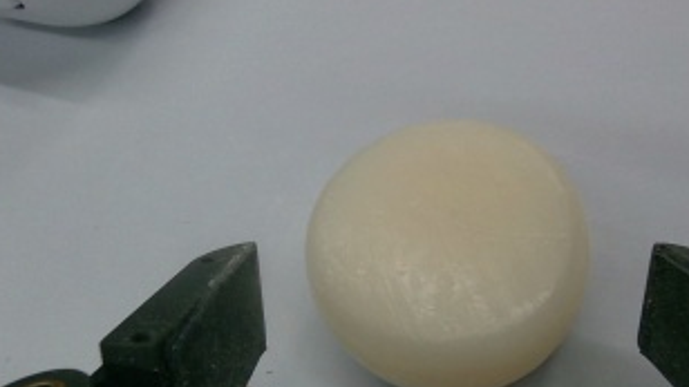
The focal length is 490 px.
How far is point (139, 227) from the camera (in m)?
0.166
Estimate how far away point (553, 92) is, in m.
0.160
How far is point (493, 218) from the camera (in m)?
0.105
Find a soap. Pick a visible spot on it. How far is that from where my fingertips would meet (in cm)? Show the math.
Where the fingertips would meet: at (451, 271), depth: about 11.2 cm
Soap: at (448, 238), depth: about 10.4 cm
Forward = object depth - fingertip depth = 10.4 - 11.2 = -0.8 cm
Right of the fingertips: about -0.1 cm
Down from the fingertips: about -0.8 cm
Straight-line distance = sqrt(forward^2 + right^2 + down^2) = sqrt((-0.8)^2 + (-0.1)^2 + (-0.8)^2) = 1.1 cm
